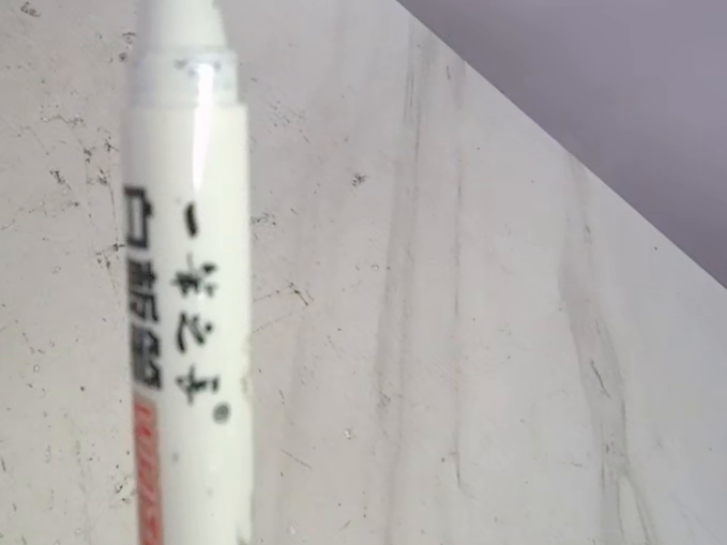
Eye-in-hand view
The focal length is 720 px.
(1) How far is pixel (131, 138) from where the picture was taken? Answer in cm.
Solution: 7.2 cm
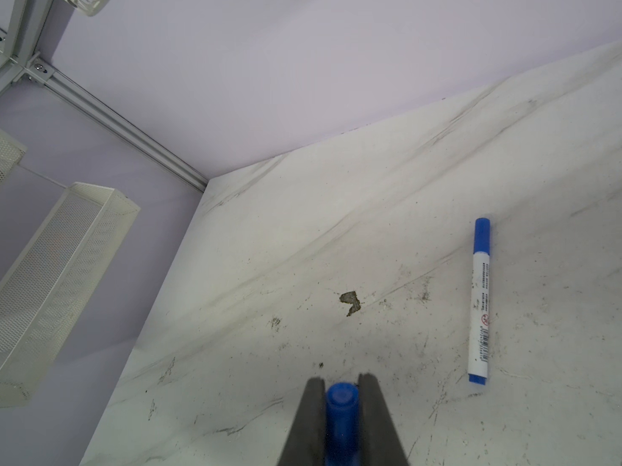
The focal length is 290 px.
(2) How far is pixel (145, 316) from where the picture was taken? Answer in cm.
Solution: 70.3 cm
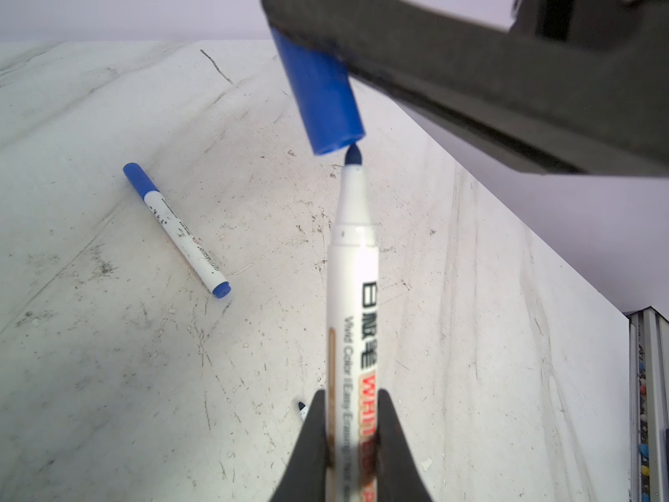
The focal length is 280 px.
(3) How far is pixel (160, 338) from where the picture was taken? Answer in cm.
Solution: 20.5 cm
